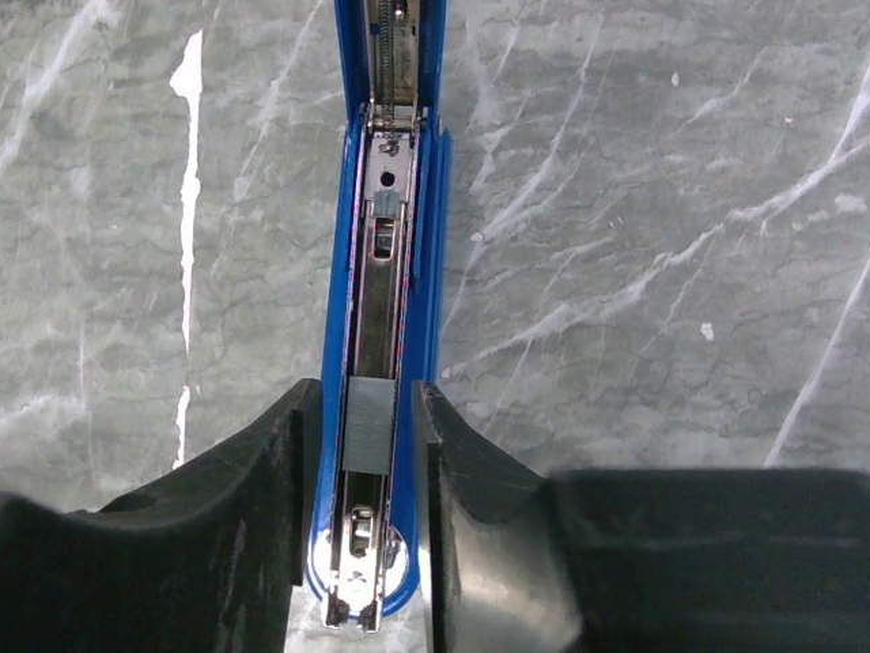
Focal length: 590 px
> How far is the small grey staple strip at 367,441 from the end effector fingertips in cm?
roughly 1.5 centimeters
